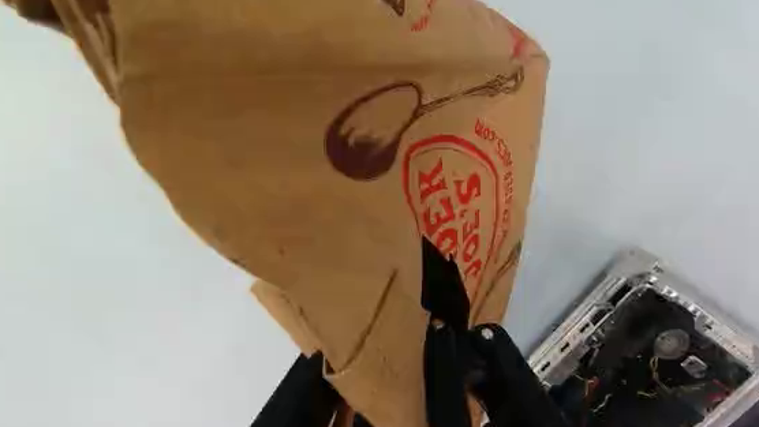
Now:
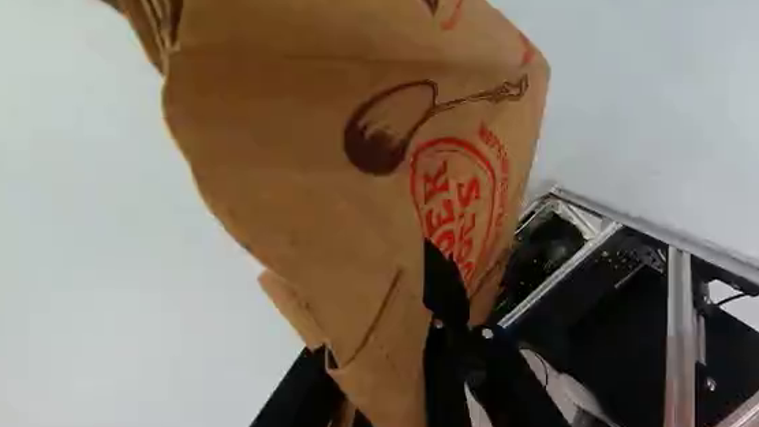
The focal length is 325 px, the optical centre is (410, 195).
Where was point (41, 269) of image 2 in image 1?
[87, 387]
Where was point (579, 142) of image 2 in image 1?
[667, 190]
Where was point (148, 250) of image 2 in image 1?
[190, 359]
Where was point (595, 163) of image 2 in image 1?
[687, 210]
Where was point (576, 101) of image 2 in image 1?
[660, 143]
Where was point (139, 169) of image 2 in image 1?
[168, 280]
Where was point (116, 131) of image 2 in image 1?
[136, 244]
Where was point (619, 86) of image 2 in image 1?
[712, 118]
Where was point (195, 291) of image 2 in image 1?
[246, 394]
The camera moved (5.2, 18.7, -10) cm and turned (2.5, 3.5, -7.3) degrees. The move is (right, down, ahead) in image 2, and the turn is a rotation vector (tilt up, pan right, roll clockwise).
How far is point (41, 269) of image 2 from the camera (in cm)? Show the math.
In image 1: (87, 387)
Lens distortion: too large to triangulate
Estimated depth ≈ 73.6 cm
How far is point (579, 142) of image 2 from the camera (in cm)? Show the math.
In image 1: (667, 190)
Lens distortion: small
With the camera's turn undone = (667, 190) rotated by (-2.5, -3.5, 7.3) degrees = (635, 234)
Parallax in y = 234 - 142 = 92 px
Pixels from centre = 234 - 195 = 39 px
Depth = (focal length * move down - pixels from centre * move ahead) / parallax = (325 * 18.7 - 39 * (-10)) / 92 = (6077.5 - (-390)) / 92 = 6467.5 / 92 = 70.3 cm
